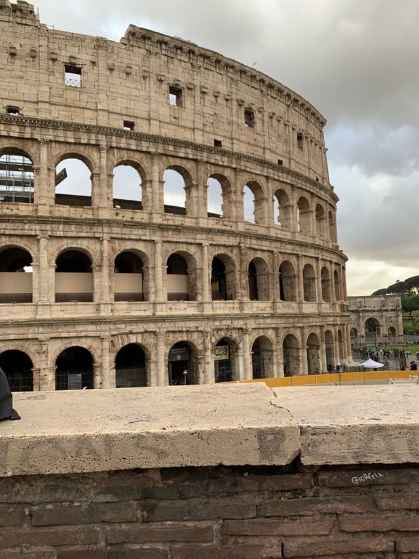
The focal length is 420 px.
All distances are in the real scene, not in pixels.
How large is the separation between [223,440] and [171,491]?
491 millimetres

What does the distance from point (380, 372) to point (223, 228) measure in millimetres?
11644

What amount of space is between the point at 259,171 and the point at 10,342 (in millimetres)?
16387

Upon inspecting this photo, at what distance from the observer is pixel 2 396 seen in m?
2.94

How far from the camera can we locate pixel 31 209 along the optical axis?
756 inches

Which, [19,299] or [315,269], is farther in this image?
[315,269]

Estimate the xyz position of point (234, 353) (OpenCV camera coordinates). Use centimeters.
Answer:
(138, 407, 2282)

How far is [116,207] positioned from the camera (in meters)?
21.1

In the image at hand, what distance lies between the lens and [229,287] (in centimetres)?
2372

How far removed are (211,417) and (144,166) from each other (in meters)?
20.3

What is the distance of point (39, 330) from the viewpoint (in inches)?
721

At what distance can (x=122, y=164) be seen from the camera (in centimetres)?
2194

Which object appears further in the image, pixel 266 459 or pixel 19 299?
pixel 19 299

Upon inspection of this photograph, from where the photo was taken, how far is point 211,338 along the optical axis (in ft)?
71.3

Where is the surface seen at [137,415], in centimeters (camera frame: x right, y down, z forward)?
(-54, 102, 311)

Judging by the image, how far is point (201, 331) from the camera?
21.4 metres

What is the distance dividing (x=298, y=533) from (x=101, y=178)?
65.7 feet

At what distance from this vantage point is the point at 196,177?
22914 millimetres

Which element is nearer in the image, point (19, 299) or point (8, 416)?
point (8, 416)

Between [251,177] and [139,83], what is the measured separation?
803 cm

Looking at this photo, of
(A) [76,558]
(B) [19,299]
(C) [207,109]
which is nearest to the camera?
(A) [76,558]

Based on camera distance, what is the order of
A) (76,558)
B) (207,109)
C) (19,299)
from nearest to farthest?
1. (76,558)
2. (19,299)
3. (207,109)

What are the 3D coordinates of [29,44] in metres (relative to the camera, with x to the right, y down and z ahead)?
(-8.70, -11.32, 20.08)
